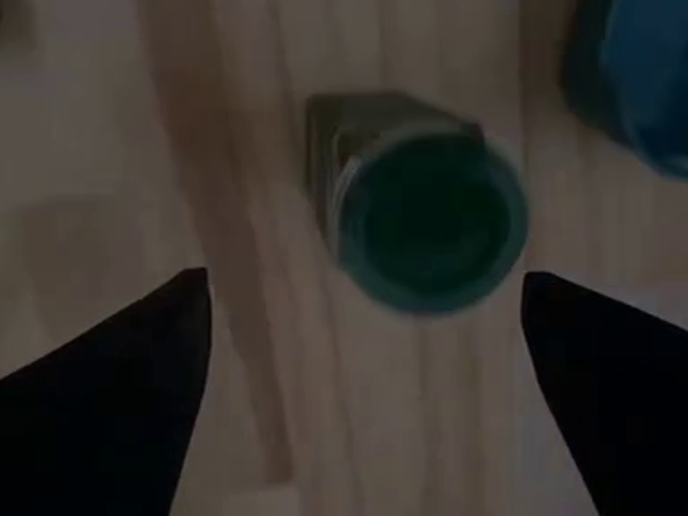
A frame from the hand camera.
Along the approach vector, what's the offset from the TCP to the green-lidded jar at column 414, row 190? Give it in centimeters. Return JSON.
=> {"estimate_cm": 2.3}
